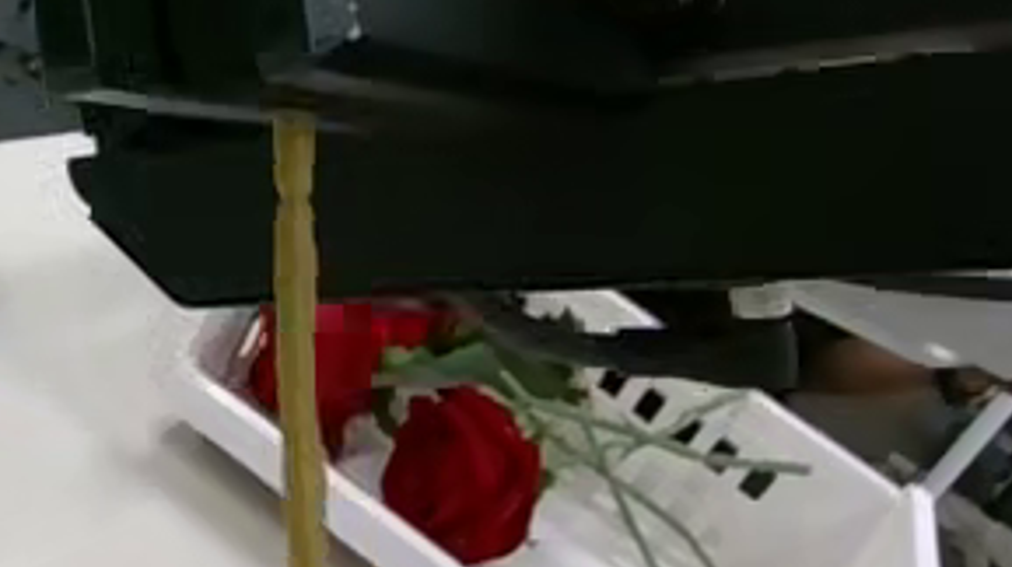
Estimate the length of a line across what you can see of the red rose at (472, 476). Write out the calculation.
Real size ≈ 6.9 cm
Opposite edges: (398, 446), (534, 501)
Size in the image = sqrt((534 - 398)^2 + (501 - 446)^2) = 147 px
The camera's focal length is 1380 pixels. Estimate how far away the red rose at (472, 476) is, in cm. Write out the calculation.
Distance = focal length * real size / size in the image = 1380 * 6.9 / 147 = 64.8 cm
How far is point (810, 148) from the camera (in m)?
0.119
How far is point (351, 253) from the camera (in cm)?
14.5
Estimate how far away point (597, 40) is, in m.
0.121
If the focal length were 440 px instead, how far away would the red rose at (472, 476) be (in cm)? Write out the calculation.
Distance = focal length * real size / size in the image = 440 * 6.9 / 147 = 20.7 cm
